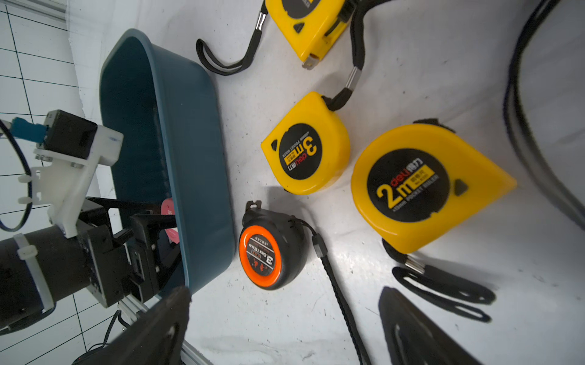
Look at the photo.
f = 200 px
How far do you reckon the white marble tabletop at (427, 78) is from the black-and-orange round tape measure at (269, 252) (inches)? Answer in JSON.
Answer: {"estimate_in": 5.6}
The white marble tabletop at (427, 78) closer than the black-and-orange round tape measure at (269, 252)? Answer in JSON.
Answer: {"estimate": true}
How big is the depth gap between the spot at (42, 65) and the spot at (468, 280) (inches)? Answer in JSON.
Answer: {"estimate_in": 16.9}
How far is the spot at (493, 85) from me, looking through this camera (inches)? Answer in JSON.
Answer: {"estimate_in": 3.8}
